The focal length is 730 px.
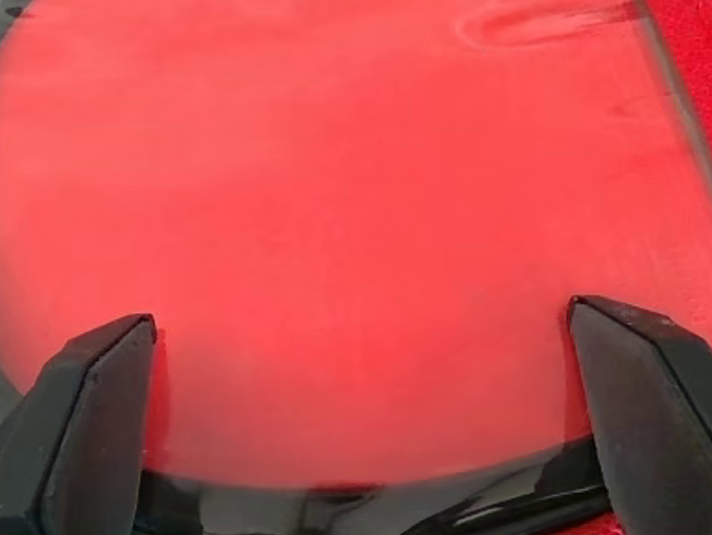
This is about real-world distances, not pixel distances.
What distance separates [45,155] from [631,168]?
0.119 meters

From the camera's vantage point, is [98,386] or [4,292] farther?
[4,292]

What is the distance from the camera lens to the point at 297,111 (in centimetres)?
15.4

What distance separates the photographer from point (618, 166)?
140 mm

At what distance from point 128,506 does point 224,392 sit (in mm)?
30

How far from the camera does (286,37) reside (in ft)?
0.537

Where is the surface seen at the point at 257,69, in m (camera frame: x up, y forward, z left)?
(0.043, 0.160, 0.022)

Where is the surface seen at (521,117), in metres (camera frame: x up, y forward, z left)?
(0.029, 0.147, -0.032)

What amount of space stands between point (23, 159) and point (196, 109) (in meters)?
0.039

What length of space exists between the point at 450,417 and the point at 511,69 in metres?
0.075

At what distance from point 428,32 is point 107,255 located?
82 millimetres

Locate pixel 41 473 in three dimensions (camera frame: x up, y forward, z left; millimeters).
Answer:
(-23, 77, 35)

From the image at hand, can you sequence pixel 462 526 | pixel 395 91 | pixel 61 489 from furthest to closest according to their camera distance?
pixel 395 91, pixel 462 526, pixel 61 489

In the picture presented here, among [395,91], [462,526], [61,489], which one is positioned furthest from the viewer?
[395,91]

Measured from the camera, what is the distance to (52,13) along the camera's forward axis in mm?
170

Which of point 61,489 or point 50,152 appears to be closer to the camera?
point 61,489

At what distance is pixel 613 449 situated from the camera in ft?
0.341

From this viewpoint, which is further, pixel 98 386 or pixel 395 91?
pixel 395 91

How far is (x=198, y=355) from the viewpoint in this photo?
0.131 m

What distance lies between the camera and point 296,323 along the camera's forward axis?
0.433 feet

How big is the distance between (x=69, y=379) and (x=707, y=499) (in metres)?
0.078

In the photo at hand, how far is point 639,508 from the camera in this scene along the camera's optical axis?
0.096m

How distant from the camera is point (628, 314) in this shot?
11.1 centimetres
